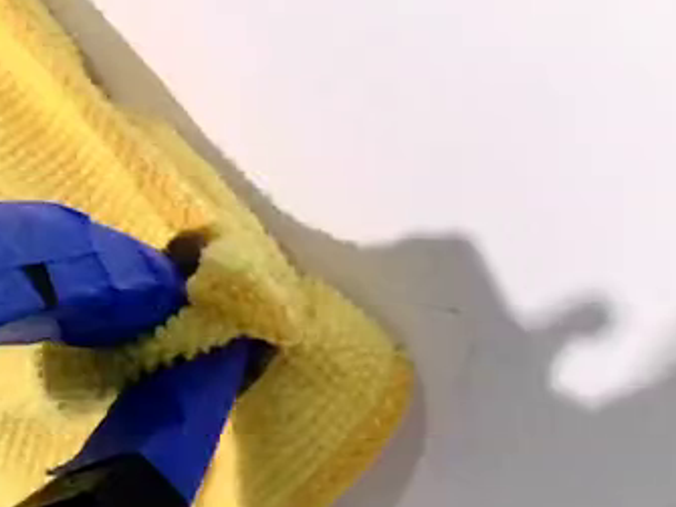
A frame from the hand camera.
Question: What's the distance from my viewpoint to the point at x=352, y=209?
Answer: Approximately 14.6cm

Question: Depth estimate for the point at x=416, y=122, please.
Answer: Approximately 13.9cm

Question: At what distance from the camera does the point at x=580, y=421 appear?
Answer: Approximately 13.8cm

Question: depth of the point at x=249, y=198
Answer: Approximately 15.3cm

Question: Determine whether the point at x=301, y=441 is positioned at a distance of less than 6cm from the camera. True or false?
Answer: False

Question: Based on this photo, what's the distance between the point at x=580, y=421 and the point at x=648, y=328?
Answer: Approximately 1.8cm

